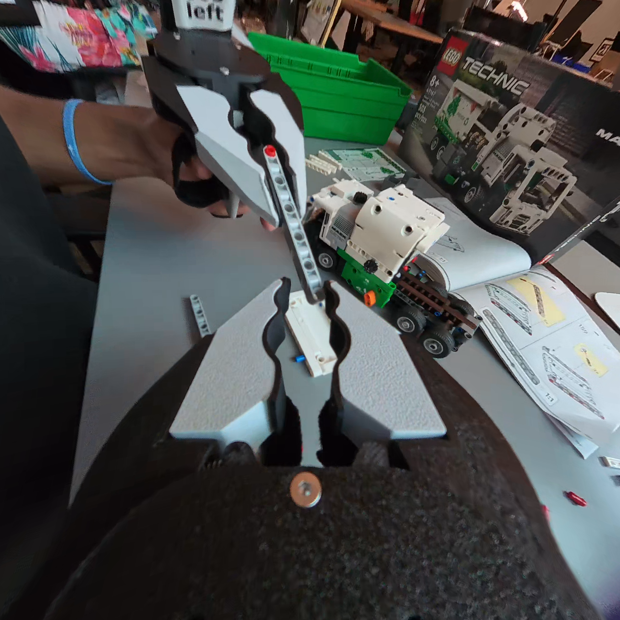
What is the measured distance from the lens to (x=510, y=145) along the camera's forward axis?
1.232ft

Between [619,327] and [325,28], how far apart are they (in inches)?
45.29

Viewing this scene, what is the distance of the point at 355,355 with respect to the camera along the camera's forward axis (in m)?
0.09

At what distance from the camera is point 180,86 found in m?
0.15

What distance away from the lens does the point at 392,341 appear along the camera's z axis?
0.09 m

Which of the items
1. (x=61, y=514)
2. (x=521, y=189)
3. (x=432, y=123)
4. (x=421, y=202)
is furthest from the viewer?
(x=432, y=123)

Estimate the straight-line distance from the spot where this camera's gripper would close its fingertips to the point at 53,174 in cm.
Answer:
28.2

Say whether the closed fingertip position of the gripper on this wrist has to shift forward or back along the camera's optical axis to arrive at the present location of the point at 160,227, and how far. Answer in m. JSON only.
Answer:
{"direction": "forward", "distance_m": 0.137}

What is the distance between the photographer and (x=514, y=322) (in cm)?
29.5

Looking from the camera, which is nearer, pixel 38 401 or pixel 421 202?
pixel 38 401

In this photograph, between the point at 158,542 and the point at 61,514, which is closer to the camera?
the point at 158,542

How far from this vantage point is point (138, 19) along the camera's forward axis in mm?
652

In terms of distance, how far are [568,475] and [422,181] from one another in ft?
1.58

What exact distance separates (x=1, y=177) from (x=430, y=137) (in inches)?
22.72

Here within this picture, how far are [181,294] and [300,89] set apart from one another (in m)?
0.42

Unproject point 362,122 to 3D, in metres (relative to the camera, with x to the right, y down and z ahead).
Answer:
(0.105, -0.373, 0.517)

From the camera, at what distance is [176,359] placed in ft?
0.68

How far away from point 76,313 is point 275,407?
0.23m

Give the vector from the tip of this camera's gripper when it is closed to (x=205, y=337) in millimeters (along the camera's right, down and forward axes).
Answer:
(-36, 25, -59)

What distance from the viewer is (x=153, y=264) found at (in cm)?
25.7

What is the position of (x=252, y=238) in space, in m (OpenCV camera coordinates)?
(-0.068, -0.085, 0.309)

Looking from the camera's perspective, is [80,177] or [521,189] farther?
[521,189]

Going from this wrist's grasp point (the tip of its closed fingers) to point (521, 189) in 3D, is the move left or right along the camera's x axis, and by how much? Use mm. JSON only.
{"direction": "right", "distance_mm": 305}

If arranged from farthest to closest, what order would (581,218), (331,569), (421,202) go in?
(581,218) → (421,202) → (331,569)

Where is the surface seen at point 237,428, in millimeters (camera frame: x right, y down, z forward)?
(-18, 30, 65)

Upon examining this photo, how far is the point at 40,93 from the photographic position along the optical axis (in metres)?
0.69

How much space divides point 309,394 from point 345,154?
476 mm
